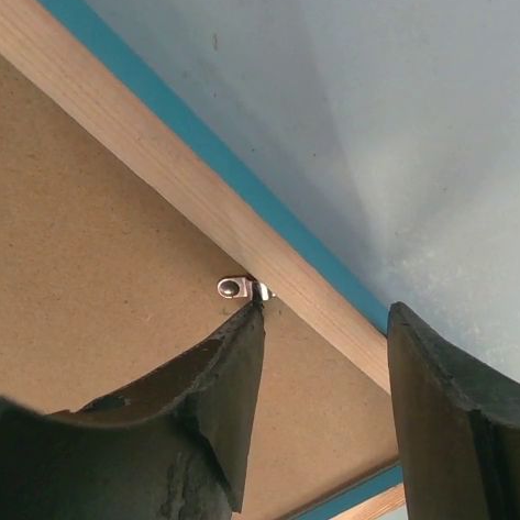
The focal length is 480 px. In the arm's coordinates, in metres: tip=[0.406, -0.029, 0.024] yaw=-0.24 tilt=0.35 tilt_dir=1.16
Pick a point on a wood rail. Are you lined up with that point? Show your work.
Wood rail: at (155, 157)
Spot straight below the gripper: (323, 310)
Gap right in the picture ≈ -0.041 m
Gap up in the picture ≈ 0.053 m
Picture right, in the arm's axes = (cos(yaw), sin(yaw)) = (cos(-0.24), sin(-0.24)) = (0.971, -0.238)
Picture up, in the arm's axes = (-sin(yaw), cos(yaw)) = (0.238, 0.971)
Move = gap right * picture right + gap up * picture up = -0.041 * (0.971, -0.238) + 0.053 * (0.238, 0.971) = (-0.027, 0.061) m
Target = tip + move = (0.406, -0.029) + (-0.027, 0.061) = (0.379, 0.032) m
Distance to move = sqrt((-0.027)^2 + 0.061^2) = 0.067 m
Lined up (within 0.02 m)? 0.067 >= 0.02, so no
